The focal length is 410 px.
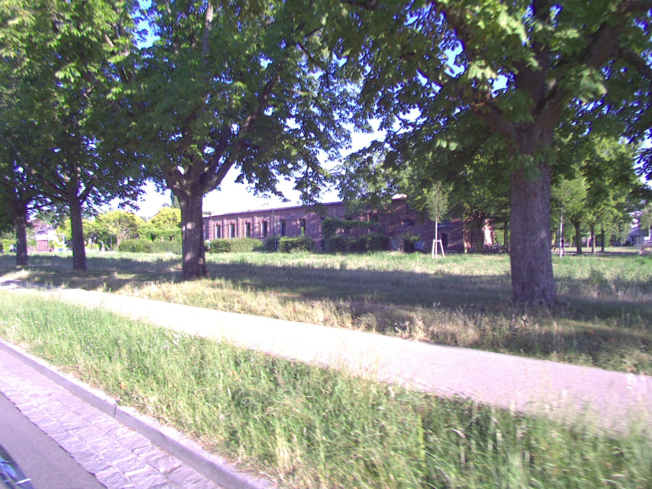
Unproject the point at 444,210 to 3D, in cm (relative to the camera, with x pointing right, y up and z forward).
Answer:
(803, 225, 2792)

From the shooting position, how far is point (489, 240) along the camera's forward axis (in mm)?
53498

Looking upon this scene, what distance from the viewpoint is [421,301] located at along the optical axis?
24.1ft

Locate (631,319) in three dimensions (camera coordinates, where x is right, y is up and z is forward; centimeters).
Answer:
(379, -91, 520)

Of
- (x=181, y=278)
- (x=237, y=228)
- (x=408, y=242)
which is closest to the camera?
(x=181, y=278)

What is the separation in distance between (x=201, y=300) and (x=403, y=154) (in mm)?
5986

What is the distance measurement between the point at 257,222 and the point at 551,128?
206 ft

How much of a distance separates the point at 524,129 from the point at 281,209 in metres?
58.0

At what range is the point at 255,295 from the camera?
861 centimetres

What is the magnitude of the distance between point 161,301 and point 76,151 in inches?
492

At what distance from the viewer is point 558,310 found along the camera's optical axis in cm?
610

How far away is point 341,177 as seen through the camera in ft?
47.1

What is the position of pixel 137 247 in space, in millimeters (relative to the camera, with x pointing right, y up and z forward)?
(-30006, -517, 63714)

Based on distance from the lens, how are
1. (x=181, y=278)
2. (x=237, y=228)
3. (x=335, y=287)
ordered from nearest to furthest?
(x=335, y=287), (x=181, y=278), (x=237, y=228)

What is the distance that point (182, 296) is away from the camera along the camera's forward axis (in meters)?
9.82

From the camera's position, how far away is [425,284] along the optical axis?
10116 millimetres

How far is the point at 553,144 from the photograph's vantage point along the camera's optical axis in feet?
20.7

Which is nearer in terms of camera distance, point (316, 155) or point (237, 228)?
point (316, 155)

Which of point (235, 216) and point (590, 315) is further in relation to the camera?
point (235, 216)

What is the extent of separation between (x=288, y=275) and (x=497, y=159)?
7.22 m

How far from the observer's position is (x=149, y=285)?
1155 centimetres

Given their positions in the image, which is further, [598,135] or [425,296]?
[598,135]

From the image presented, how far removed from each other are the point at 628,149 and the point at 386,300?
6.04 metres
